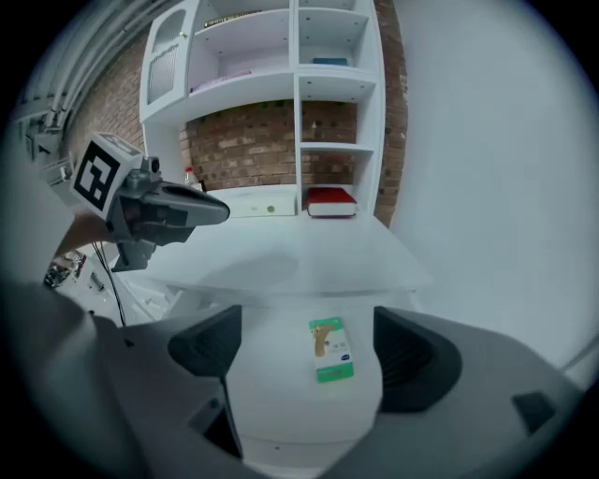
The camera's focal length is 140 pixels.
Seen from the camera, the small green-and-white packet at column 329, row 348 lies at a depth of 23.1cm.
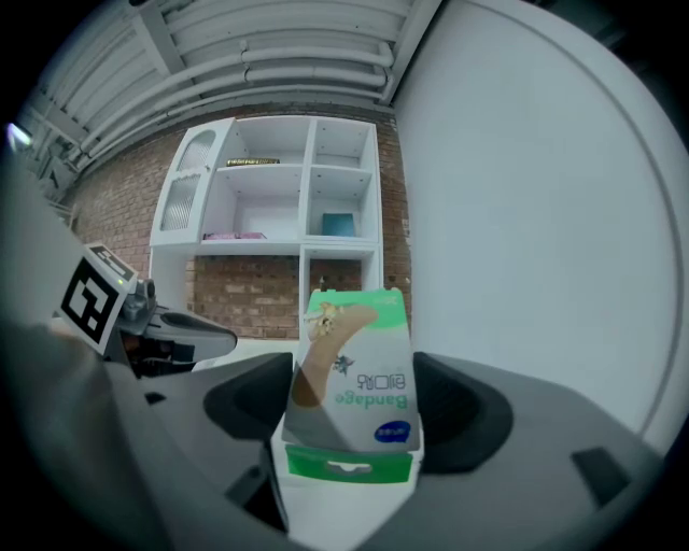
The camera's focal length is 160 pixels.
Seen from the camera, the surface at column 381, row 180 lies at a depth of 96.4cm.
